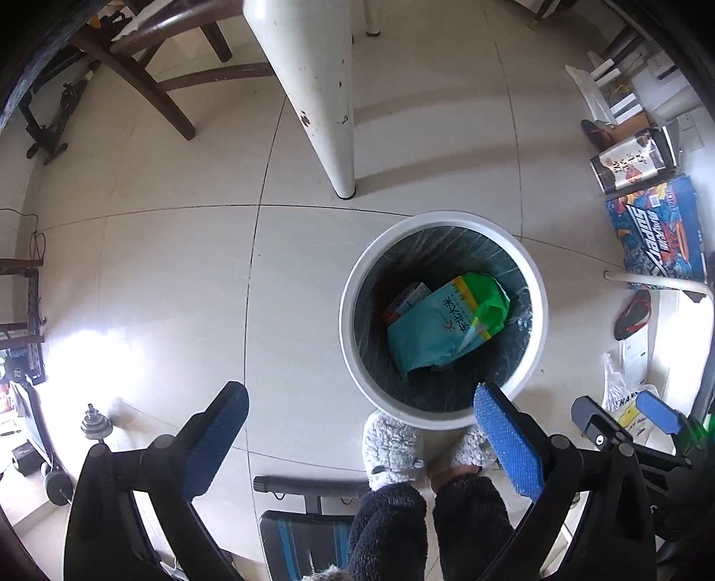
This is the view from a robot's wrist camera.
point (334, 217) camera range: 550 millimeters.
the white round trash bin near (353, 313)/point (360, 70) closer to camera: The white round trash bin near (353, 313).
the white table leg near (321, 98) vs point (519, 316) nearer camera: The white table leg near (321, 98).
point (162, 399) depth (from camera): 586 millimeters.
